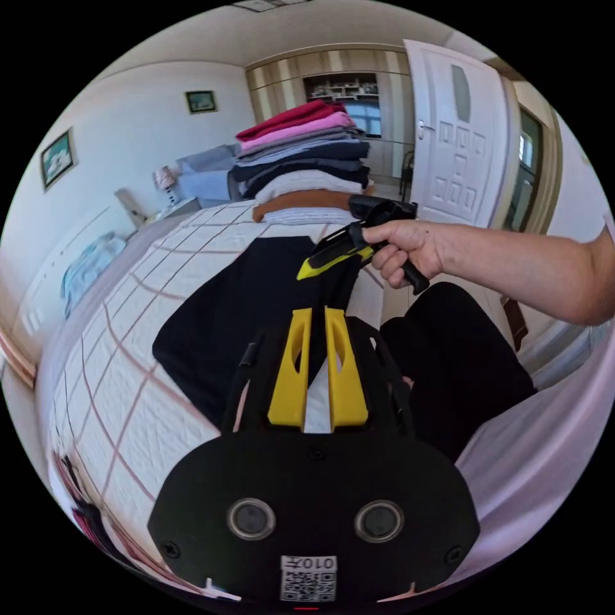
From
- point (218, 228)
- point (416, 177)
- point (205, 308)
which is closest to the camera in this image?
point (205, 308)

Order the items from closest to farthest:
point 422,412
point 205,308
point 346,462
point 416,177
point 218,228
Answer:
point 346,462, point 422,412, point 205,308, point 218,228, point 416,177

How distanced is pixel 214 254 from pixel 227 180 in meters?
1.563

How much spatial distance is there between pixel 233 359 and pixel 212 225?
676 millimetres

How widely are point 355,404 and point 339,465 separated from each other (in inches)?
1.07

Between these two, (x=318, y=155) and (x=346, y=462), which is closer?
(x=346, y=462)

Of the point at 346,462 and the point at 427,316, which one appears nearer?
the point at 346,462

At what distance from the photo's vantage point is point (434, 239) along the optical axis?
0.175 metres

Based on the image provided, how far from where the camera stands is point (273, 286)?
0.317 metres

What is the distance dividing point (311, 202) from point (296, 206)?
5.2cm

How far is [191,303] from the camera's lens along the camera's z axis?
0.300 m

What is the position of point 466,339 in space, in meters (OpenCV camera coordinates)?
(0.298, 0.050, 0.258)

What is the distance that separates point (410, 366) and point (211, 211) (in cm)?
111.0

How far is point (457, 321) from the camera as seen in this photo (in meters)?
0.284

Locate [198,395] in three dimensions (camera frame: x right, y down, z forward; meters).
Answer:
(-0.164, 0.121, 0.218)

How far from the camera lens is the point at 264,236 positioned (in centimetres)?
50.9

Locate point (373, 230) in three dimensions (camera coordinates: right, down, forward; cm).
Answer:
(8.1, -10.4, 20.3)

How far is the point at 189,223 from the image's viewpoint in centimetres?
75.9

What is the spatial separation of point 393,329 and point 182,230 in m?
1.010

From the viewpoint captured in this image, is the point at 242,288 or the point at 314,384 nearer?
the point at 314,384

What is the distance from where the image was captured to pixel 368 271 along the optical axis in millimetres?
397

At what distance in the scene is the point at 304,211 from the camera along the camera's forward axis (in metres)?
0.486

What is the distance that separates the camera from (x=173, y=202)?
5.221 feet
